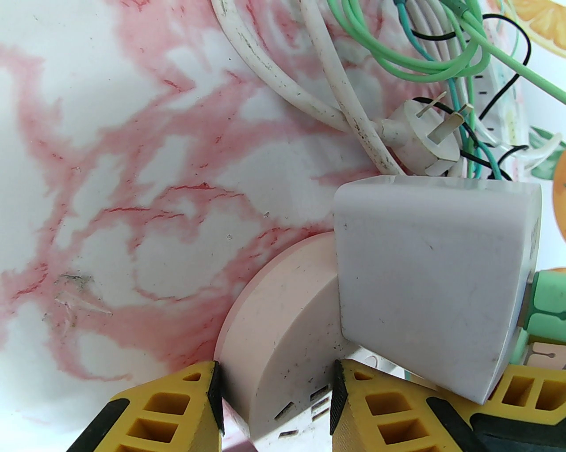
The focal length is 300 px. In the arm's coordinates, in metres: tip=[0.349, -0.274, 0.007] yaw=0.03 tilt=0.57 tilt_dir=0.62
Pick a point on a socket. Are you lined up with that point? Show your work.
Socket: at (283, 318)
Going straight down, the gripper lands at: (258, 364)
Error right in the picture ≈ 0.002 m
Error up in the picture ≈ 0.024 m
Picture right, in the arm's axes = (cos(yaw), sin(yaw)) = (cos(0.03), sin(0.03)) = (1.000, 0.030)
Picture up, in the arm's axes = (-sin(yaw), cos(yaw)) = (-0.030, 1.000)
Move = error right * picture right + error up * picture up = 0.002 * (1.000, 0.030) + 0.024 * (-0.030, 1.000) = (0.001, 0.024) m
Target = tip + move = (0.349, -0.274) + (0.001, 0.024) = (0.350, -0.250) m
Length of the move = sqrt(0.001^2 + 0.024^2) = 0.024 m
Lined up (within 0.02 m)? 0.024 >= 0.02, so no
